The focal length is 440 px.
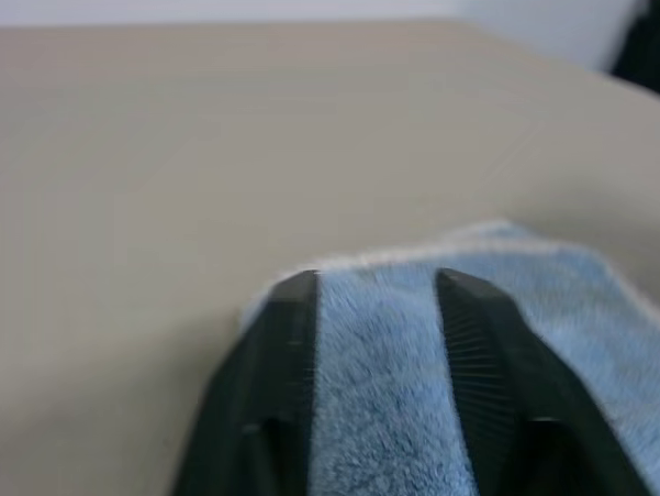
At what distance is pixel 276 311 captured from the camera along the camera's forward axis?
78 millimetres

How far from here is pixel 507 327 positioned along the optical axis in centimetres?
7.2

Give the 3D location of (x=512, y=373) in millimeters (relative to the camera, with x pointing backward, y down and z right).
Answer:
(-65, 19, 28)

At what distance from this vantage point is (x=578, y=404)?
0.208 ft

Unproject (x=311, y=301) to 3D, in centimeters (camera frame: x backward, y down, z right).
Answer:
(-8.2, 1.0, -0.3)

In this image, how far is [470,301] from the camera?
0.080 metres

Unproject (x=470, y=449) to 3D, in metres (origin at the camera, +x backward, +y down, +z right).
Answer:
(-0.078, 0.037, 0.026)

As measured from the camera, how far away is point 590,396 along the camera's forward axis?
66 mm

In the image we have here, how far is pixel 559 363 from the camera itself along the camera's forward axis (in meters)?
0.068

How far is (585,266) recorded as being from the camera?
0.228m

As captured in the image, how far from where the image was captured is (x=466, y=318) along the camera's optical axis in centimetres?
8.1

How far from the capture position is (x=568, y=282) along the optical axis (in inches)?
8.59
